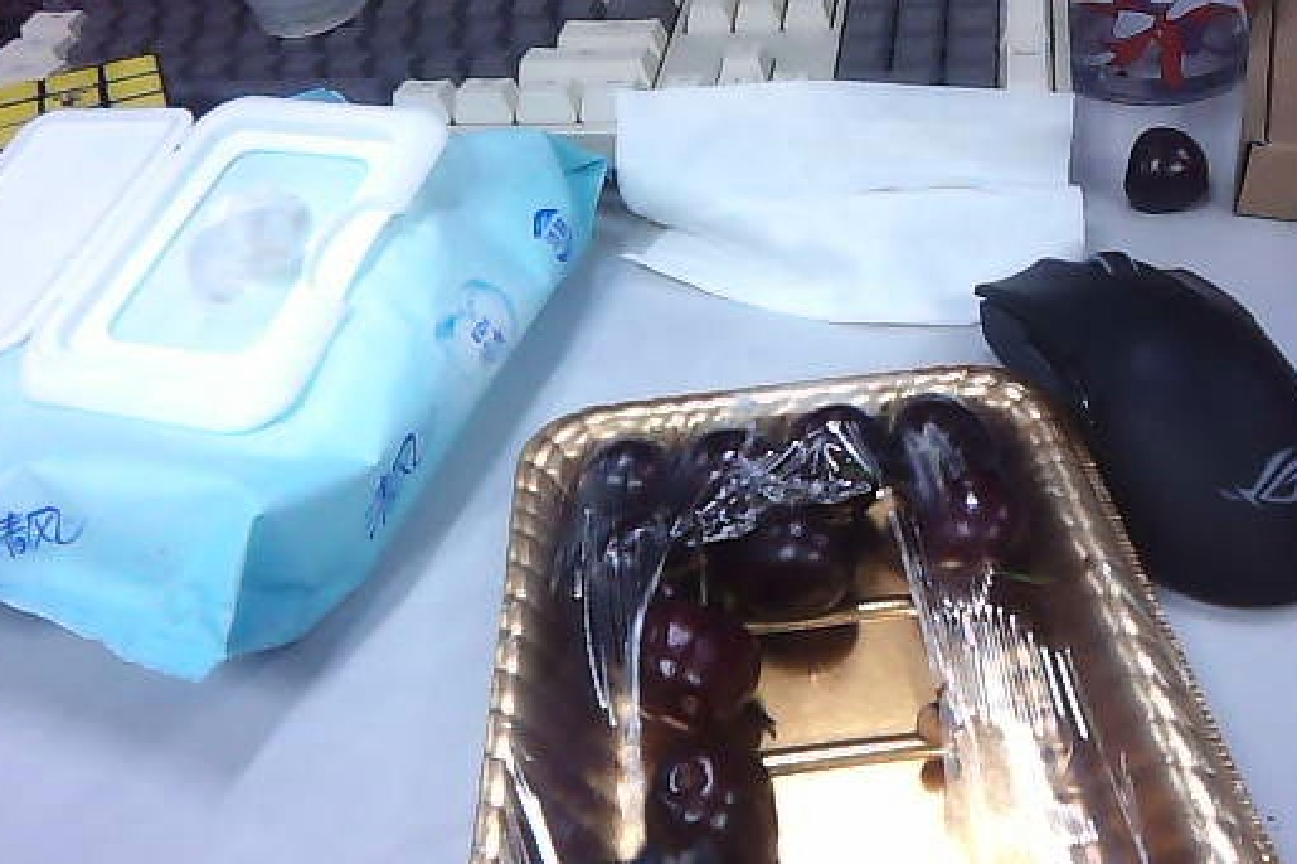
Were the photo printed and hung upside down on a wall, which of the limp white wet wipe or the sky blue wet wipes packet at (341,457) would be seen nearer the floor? the limp white wet wipe
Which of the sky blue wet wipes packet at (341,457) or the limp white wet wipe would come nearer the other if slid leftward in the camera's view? the limp white wet wipe
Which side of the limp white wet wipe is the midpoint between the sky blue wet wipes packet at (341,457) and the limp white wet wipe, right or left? left
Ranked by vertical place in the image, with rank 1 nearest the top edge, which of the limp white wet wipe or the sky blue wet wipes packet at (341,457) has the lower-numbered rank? the limp white wet wipe
